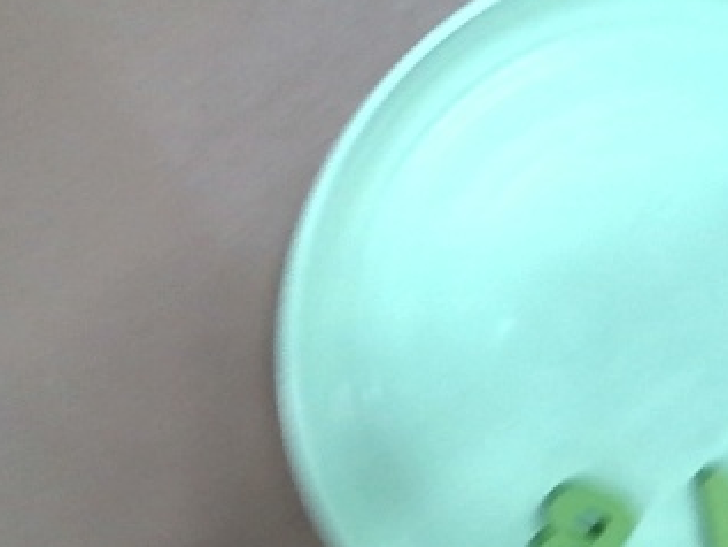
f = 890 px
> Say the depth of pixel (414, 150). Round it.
approximately 23 centimetres
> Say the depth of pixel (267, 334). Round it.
approximately 24 centimetres
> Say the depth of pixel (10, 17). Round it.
approximately 24 centimetres
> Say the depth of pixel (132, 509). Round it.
approximately 25 centimetres
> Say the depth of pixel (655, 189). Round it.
approximately 23 centimetres
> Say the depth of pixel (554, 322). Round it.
approximately 24 centimetres
